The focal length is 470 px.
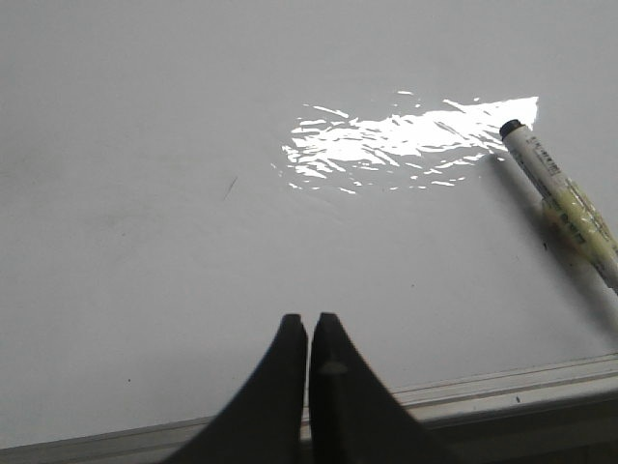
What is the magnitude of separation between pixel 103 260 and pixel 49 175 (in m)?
0.065

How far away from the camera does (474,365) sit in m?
0.255

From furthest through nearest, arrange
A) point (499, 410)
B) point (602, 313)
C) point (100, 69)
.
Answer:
point (100, 69) > point (602, 313) > point (499, 410)

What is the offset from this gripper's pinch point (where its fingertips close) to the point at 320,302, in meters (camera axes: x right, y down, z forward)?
(0.006, 0.016, 0.146)

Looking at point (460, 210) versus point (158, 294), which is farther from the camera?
point (460, 210)

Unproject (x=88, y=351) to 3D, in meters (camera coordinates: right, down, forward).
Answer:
(-0.115, 0.072, 0.249)

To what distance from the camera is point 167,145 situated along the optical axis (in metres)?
0.295

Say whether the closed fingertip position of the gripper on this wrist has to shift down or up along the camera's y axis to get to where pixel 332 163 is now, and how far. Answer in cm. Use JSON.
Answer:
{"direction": "up", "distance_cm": 6.3}

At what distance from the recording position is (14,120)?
0.976ft

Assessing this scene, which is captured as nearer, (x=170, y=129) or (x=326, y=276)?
(x=326, y=276)

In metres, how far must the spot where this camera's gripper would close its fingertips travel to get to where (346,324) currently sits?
0.146

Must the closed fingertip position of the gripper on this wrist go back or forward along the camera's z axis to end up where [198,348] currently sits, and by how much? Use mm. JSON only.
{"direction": "forward", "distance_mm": 135}

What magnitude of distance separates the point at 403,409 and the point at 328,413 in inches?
0.47

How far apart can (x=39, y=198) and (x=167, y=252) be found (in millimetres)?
83

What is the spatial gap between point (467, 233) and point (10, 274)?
25.7cm

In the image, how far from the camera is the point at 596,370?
254 millimetres

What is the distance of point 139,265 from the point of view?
0.875 ft

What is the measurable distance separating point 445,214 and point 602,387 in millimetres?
119

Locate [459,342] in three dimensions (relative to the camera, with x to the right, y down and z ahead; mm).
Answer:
(81, 70, 258)

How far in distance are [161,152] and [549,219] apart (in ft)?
0.762

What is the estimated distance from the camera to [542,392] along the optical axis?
0.248 metres

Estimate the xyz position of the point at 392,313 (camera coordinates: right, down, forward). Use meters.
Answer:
(0.045, 0.055, 0.261)

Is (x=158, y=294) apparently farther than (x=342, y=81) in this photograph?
No

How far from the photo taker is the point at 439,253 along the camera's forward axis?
0.274 m

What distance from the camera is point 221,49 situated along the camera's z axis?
1.054 ft

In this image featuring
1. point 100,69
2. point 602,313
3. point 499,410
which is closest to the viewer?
point 499,410

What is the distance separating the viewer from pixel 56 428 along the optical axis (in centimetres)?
23.5
